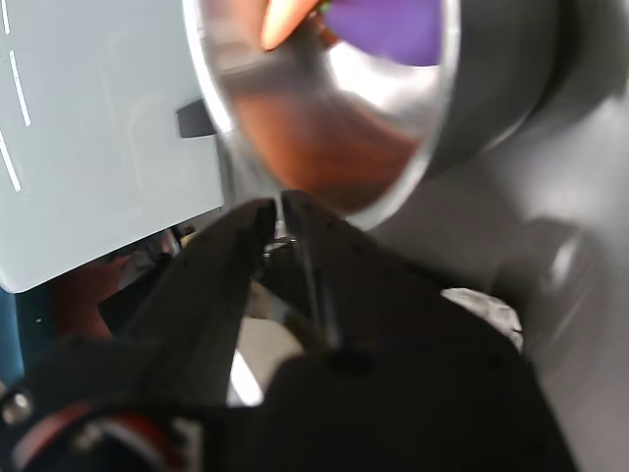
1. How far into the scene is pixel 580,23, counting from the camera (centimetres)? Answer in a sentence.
The camera sees pixel 580,23 at a depth of 12.9cm.
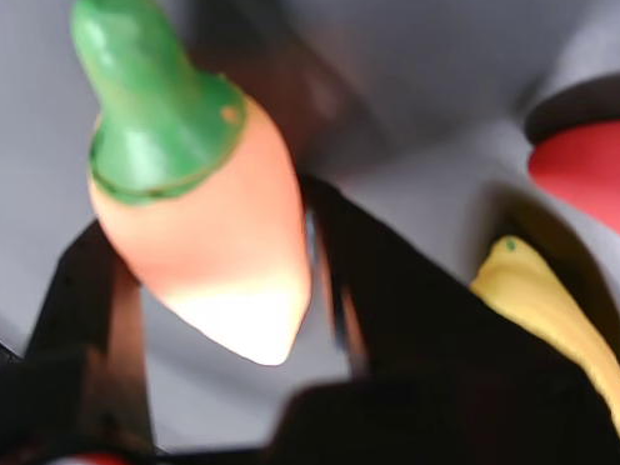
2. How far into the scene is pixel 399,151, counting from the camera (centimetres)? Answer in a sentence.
The camera sees pixel 399,151 at a depth of 12.1cm.
